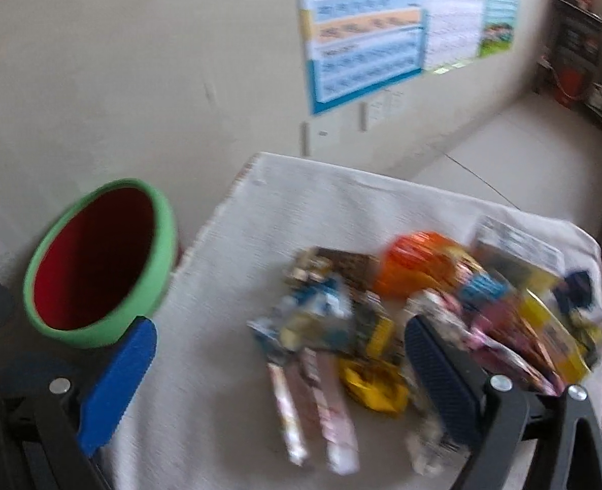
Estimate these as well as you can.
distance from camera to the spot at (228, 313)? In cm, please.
~30.6 centimeters
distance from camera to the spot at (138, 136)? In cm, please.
~40.9 centimeters
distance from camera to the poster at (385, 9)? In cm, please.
~50.8 centimeters
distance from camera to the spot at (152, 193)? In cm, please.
~35.4 centimeters
